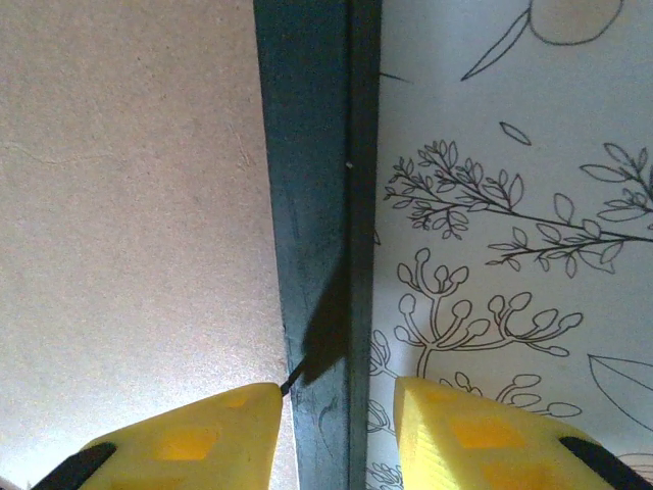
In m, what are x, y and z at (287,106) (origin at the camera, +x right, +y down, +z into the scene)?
(-0.008, -0.025, 0.072)

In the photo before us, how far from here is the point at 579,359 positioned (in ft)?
0.250

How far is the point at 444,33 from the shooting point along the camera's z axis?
61mm

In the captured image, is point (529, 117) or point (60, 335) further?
point (60, 335)

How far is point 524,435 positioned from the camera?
0.211 ft

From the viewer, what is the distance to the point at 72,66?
93 mm

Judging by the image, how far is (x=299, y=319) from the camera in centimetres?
9.3

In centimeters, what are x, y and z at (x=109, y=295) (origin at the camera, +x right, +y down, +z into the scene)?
(-7.2, 1.7, 13.0)

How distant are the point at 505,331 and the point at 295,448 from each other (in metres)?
0.075

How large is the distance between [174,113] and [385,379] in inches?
3.13

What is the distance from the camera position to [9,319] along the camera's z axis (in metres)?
0.167

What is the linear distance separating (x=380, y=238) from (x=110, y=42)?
0.073 metres

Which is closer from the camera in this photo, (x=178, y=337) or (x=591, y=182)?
(x=591, y=182)

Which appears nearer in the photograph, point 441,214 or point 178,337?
point 441,214

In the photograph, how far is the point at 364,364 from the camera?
0.096 meters

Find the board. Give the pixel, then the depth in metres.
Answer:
[132, 205], 0.107 metres

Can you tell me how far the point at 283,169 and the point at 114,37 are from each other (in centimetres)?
4.8

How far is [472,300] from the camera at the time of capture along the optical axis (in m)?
0.080
